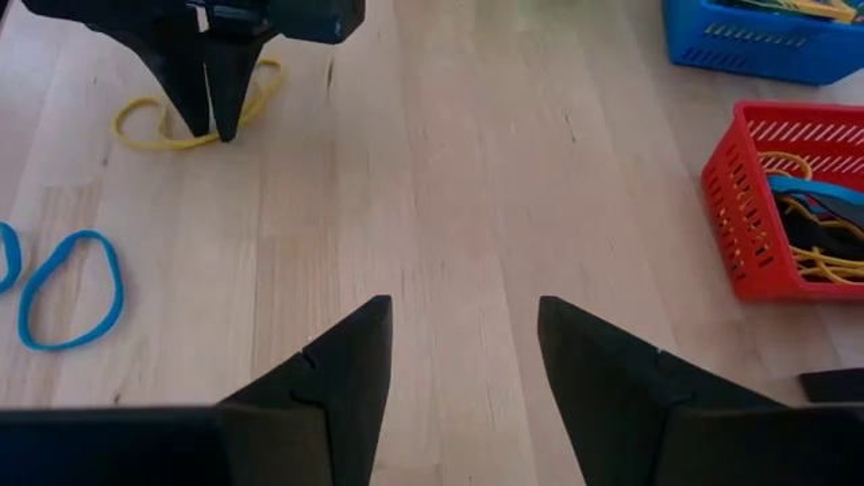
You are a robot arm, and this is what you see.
Question: sideways and vertical correction to aim the gripper at the blue basket located at (x=790, y=47)?
[A] 9.5 in left, then 2.9 in down [B] 9.5 in right, then 2.9 in down [C] 9.5 in left, then 2.9 in up [D] 9.5 in right, then 2.9 in up
Answer: [D] 9.5 in right, then 2.9 in up

Question: Determine the lateral and vertical displacement of the end effector required to align it with the red basket located at (x=807, y=130) in the end effector's frame.
[A] 8.6 in left, then 1.0 in up [B] 8.6 in right, then 1.0 in up [C] 8.6 in left, then 1.0 in down [D] 8.6 in right, then 1.0 in down
Answer: [B] 8.6 in right, then 1.0 in up

Question: find the forward offset of the blue basket located at (x=790, y=47) from the fingertips along the gripper's axis
[A] 16.8 in [B] 5.2 in [C] 9.3 in [D] 30.4 in
Answer: [C] 9.3 in

Question: I need the approach-axis distance from the fingertips to the red basket located at (x=807, y=130).
[A] 29.9 in [B] 14.3 in [C] 6.9 in [D] 3.3 in
Answer: [C] 6.9 in

